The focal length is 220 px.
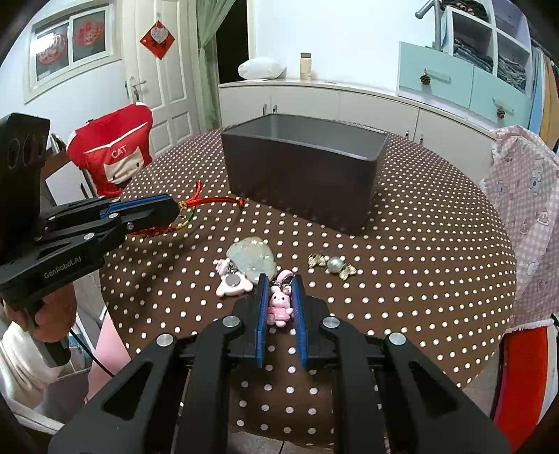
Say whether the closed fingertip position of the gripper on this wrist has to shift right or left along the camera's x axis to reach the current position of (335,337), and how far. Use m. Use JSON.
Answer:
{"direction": "right", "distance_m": 0.020}

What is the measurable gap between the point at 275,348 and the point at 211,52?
108.29 inches

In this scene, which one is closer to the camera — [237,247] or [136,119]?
[237,247]

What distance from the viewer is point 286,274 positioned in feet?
0.440

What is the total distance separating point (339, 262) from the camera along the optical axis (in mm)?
143

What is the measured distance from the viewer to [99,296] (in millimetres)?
784

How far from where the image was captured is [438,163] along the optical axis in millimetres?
296

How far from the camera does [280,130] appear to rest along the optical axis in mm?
248

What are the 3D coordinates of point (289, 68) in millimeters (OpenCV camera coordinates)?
(79, -1155, 1253)

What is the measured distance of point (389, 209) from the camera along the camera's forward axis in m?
0.199

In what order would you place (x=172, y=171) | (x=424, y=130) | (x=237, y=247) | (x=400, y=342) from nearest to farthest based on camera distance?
(x=400, y=342) → (x=237, y=247) → (x=172, y=171) → (x=424, y=130)

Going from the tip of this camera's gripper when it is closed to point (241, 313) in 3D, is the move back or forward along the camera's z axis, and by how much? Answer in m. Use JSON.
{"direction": "back", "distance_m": 0.042}

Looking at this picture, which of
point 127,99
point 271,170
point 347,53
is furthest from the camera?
point 127,99

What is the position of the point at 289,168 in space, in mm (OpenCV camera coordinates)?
(8, -47, 166)

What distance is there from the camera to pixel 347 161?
0.136m

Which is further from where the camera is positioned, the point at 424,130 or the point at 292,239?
the point at 424,130

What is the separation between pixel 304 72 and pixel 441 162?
3.903 ft

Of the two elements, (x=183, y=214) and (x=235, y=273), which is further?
(x=183, y=214)

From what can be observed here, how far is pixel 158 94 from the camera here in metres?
1.417

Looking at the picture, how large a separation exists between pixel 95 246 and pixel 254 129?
19.6 cm

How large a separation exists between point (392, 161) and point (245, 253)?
0.894ft

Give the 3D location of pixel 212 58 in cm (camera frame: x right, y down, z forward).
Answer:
(-76.2, -194.5, 181.7)

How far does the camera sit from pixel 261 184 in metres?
0.193

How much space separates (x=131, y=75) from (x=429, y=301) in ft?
6.579

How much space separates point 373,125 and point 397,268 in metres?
0.915

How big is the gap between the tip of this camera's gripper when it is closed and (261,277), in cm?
2.1

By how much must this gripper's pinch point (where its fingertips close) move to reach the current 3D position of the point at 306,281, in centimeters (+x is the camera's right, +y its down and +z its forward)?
(1.7, 0.0, 1.4)
